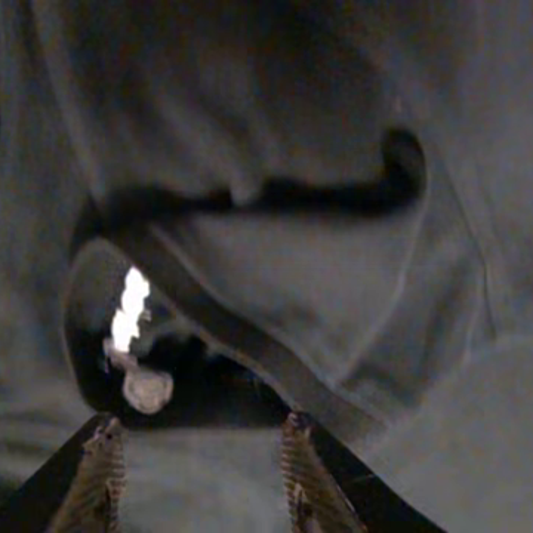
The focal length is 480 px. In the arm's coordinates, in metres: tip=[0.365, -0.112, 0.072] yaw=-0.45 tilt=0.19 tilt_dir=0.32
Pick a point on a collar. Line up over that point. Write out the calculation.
Collar: pixel (230, 320)
Where the gripper would land: (172, 303)
Error right in the picture: about 0.020 m
Error up in the picture: about -0.010 m
Picture right, in the arm's axes = (cos(yaw), sin(yaw)) = (cos(-0.45), sin(-0.45)) = (0.900, -0.435)
Picture up, in the arm's axes = (-sin(yaw), cos(yaw)) = (0.435, 0.900)
Move = error right * picture right + error up * picture up = 0.020 * (0.900, -0.435) + (-0.010) * (0.435, 0.900) = (0.014, -0.018) m
New position = tip + move = (0.365, -0.112) + (0.014, -0.018) = (0.379, -0.130) m
Length of the move = sqrt(0.014^2 + (-0.018)^2) = 0.023 m
Lined up already (within 0.02 m)? 0.023 >= 0.02, so no
